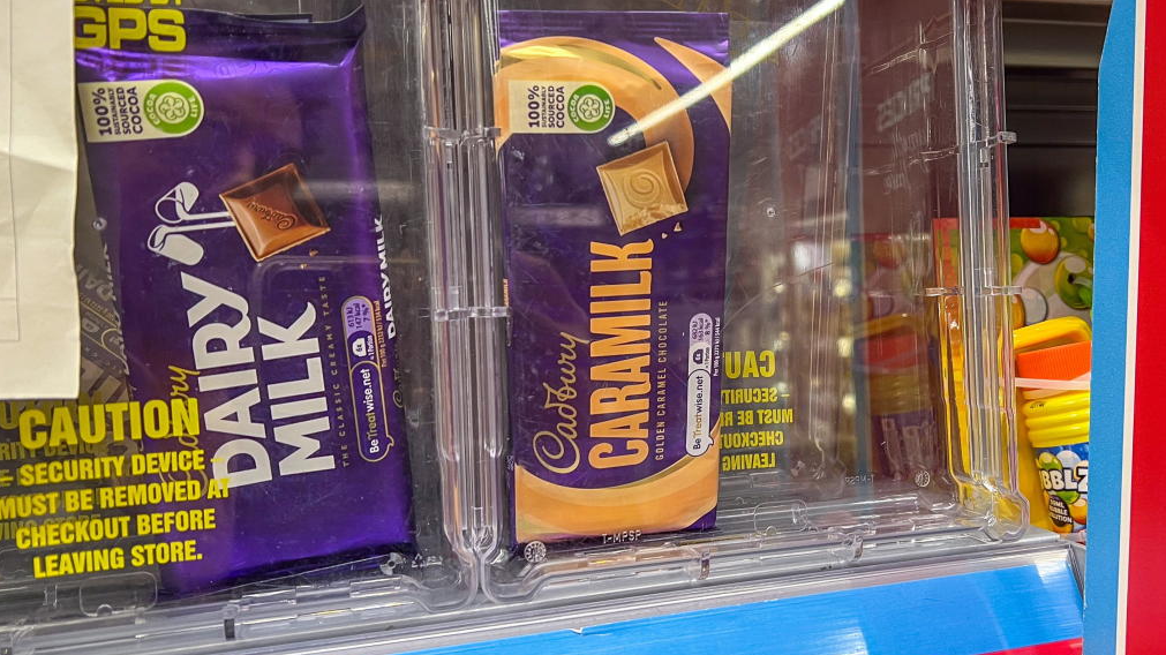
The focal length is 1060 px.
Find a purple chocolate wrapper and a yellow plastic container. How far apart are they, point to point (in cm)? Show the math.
Purple chocolate wrapper: pixel (257, 281), depth ≈ 36.9 cm
Yellow plastic container: pixel (1053, 420), depth ≈ 46.4 cm
Difference in the image plane ≈ 31.4 cm
Depth difference = 46.4 − 36.9 = 9.5 cm
Total distance = √(difference in the image plane² + depth difference²) = √(31.4² + 9.5²) = 32.8 cm
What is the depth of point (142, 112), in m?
0.36
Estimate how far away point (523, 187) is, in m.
0.40
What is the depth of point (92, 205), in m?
0.35
